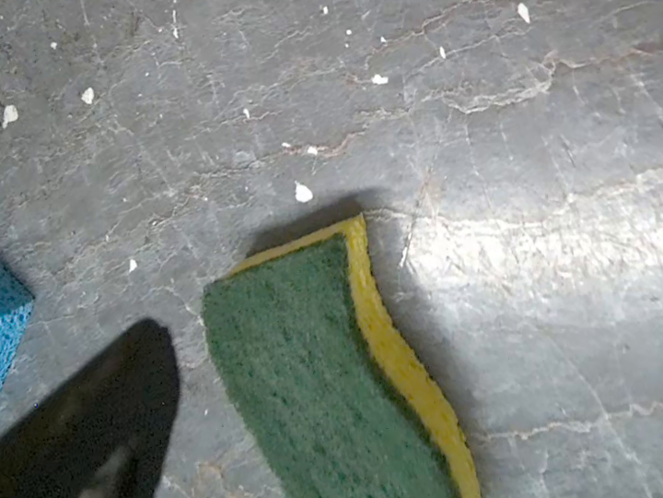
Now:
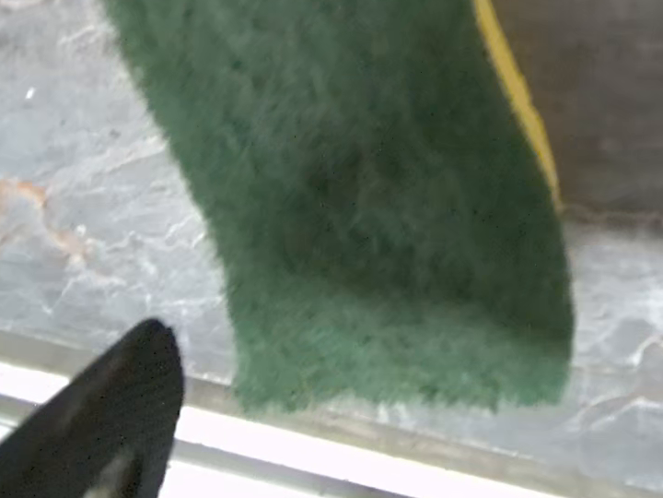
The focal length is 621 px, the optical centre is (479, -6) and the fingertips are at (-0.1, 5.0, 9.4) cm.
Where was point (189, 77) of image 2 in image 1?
[257, 403]
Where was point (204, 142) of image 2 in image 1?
[268, 436]
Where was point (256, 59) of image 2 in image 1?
[281, 389]
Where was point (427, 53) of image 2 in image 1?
[345, 376]
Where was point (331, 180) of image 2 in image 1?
[325, 447]
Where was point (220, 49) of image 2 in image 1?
[266, 387]
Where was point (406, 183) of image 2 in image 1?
[355, 445]
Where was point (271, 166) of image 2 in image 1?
[298, 443]
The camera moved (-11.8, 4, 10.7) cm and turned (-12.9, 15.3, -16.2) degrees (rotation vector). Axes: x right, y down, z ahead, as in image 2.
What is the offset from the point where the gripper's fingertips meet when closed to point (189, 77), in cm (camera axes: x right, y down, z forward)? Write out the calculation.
In image 1: (257, 403)
Lens distortion: small
Corrected for the turn = (257, 403) rotated by (12.9, -15.3, 16.2) degrees = (-13, 172)
Parallax in x = -13 - 189 = -202 px
Pixels from centre = -13 - 479 = -492 px
Depth = (focal length · move right - pixels from centre · move ahead) / parallax = (621 · (-11.8) - (-492) · 10.7) / (-202) = (-7327.8 - (-5264.4)) / (-202) = -2063.4 / (-202) = 10.2 cm
Right of the camera = (x - centre x) · depth / focal length = (189 - 479) · 10.2 / 621 = -4.8 cm
Down from the camera = (y - centre y) · depth / focal length = (77 - (-6)) · 10.2 / 621 = 1.4 cm
From the fingertips = (right, down, depth) - fingertips = (-4.8, 1.4, 10.2) - (-0.1, 5.0, 9.4) = (-4.7, -3.6, 0.8) cm
Between the fingers? no
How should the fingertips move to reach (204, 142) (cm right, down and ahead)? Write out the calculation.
In image 1: (268, 436)
Lens distortion: small
Corrected for the turn = (268, 436) rotated by (12.9, -15.3, 16.2) degrees = (-6, 204)
Parallax in x = -6 - 204 = -210 px
Pixels from centre = -6 - 479 = -485 px
Depth = (focal length · move right - pixels from centre · move ahead) / parallax = (621 · (-11.8) - (-485) · 10.7) / (-210) = (-7327.8 - (-5189.5)) / (-210) = -2138.3 / (-210) = 10.2 cm
Right of the camera = (x - centre x) · depth / focal length = (204 - 479) · 10.2 / 621 = -4.5 cm
Down from the camera = (y - centre y) · depth / focal length = (142 - (-6)) · 10.2 / 621 = 2.4 cm
From the fingertips = (right, down, depth) - fingertips = (-4.5, 2.4, 10.2) - (-0.1, 5.0, 9.4) = (-4.4, -2.6, 0.8) cm
Between the fingers? no
